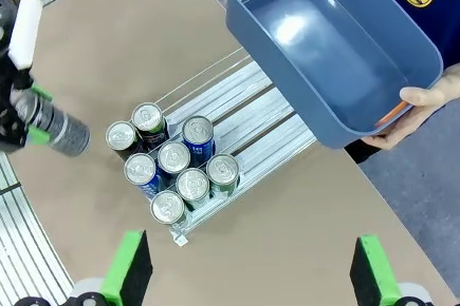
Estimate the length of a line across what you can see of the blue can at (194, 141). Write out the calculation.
Physical size ≈ 4.8 cm
Endpoints: (184, 142), (213, 140)
Size in pixels = √((213 - 184)² + (142 - 140)²) = 29 px
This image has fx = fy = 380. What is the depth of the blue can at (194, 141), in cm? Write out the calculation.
Depth = focal length · physical size / size in pixels = 380 · 4.8 / 29 = 62.9 cm
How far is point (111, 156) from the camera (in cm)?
73.5
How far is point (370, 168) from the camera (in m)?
1.691
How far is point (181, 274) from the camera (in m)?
0.669
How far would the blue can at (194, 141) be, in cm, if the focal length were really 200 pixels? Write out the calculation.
Depth = focal length · physical size / size in pixels = 200 · 4.8 / 29 = 33.1 cm
